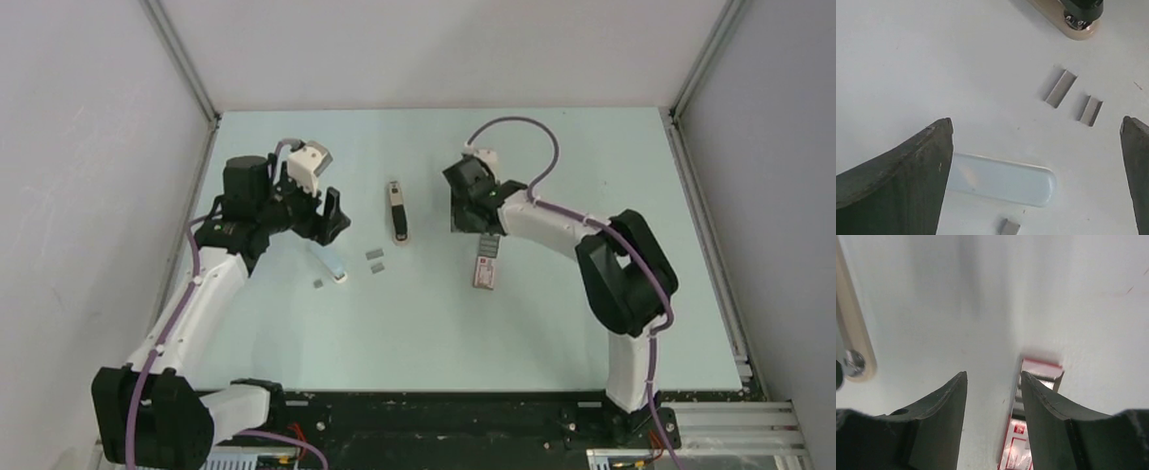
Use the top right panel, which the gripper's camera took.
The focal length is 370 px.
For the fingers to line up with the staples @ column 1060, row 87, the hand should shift 0.02 meters right.
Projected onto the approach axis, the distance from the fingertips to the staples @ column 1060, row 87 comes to 0.13 meters.
